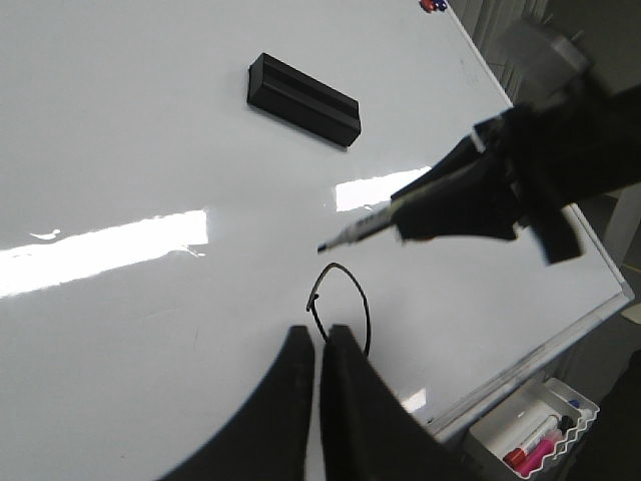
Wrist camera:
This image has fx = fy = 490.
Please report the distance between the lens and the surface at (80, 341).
11.1 inches
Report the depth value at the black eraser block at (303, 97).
19.0 inches
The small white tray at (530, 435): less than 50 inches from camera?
yes
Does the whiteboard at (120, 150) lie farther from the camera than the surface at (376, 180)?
no
